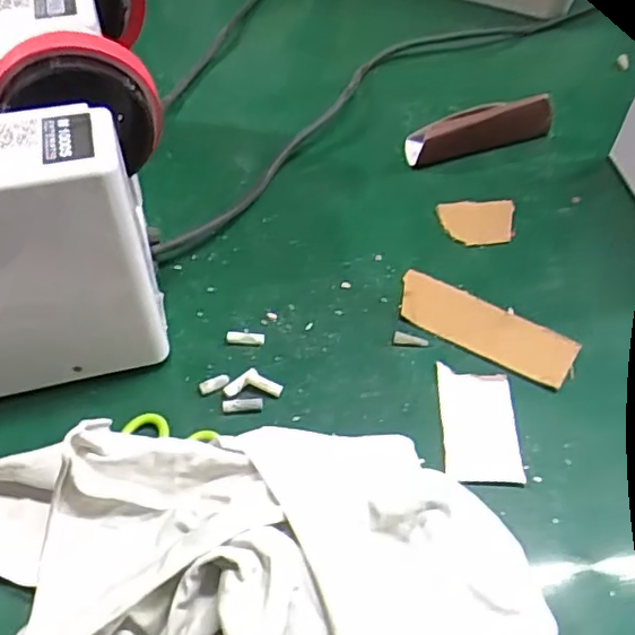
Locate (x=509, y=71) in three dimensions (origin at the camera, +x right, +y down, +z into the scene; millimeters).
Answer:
(184, -235, 641)

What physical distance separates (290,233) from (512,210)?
16.1cm

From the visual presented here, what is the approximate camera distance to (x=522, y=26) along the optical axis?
2.240 ft

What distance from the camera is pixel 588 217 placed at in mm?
488

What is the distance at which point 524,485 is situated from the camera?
1.151 ft

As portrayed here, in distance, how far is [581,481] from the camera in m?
0.353

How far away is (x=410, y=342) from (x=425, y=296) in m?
0.039

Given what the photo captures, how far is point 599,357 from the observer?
0.408m

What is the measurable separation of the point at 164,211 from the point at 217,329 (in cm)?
11.6

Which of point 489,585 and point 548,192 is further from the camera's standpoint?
point 548,192

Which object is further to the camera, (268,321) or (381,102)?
(381,102)

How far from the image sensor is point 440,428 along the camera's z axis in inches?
14.62

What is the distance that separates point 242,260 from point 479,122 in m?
0.216

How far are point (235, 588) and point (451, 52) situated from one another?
542mm

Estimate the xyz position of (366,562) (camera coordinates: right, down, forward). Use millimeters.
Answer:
(22, 111, 302)

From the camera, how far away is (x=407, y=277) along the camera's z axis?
44.0cm

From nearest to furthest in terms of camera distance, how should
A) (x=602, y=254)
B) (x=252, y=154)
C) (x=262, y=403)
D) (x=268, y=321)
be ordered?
(x=262, y=403) < (x=268, y=321) < (x=602, y=254) < (x=252, y=154)

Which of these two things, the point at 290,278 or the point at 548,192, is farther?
the point at 548,192

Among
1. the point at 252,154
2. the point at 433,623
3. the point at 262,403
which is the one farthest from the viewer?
the point at 252,154

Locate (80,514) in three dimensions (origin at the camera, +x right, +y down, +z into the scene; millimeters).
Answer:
(-104, 87, 295)

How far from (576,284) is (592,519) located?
0.164 metres

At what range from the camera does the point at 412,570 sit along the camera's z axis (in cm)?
30.2

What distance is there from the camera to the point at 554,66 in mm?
670
